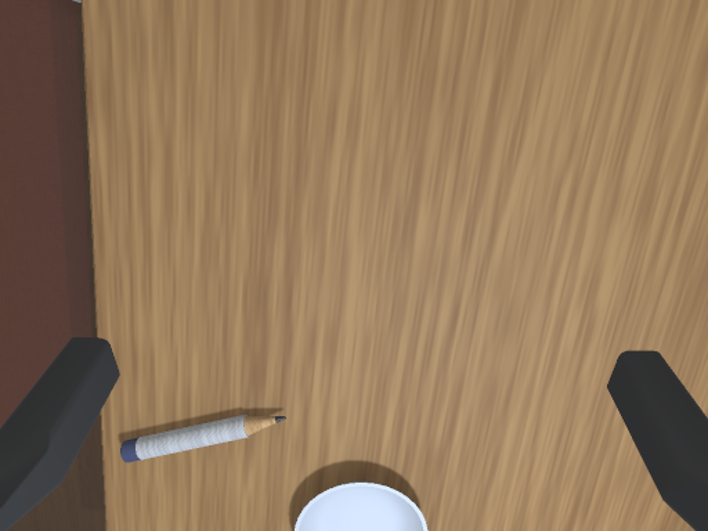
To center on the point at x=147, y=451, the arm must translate left.
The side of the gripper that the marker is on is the left.
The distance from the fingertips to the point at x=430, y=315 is 254 mm.
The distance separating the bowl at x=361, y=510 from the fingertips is 338 mm.
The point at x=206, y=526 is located 373 mm from the end effector's fingertips.
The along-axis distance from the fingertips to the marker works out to 156 mm.
